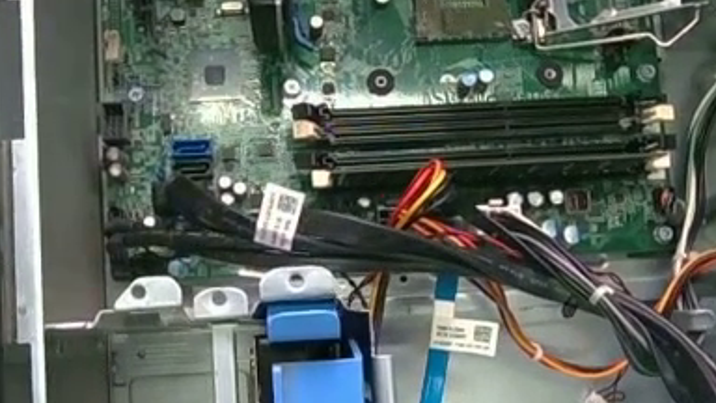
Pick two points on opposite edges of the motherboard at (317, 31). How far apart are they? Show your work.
Real size ~ 23.6 cm
Edges: (99, 31), (651, 31)
Size in the image = 651 - 99 = 552 px
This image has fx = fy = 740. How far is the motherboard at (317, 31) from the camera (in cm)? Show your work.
Depth = focal length * real size / size in the image = 740 * 23.6 / 552 = 31.6 cm
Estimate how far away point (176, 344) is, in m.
0.319
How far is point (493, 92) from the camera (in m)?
0.323
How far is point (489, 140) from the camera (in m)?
0.312
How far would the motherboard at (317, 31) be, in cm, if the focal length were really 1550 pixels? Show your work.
Depth = focal length * real size / size in the image = 1550 * 23.6 / 552 = 66.3 cm
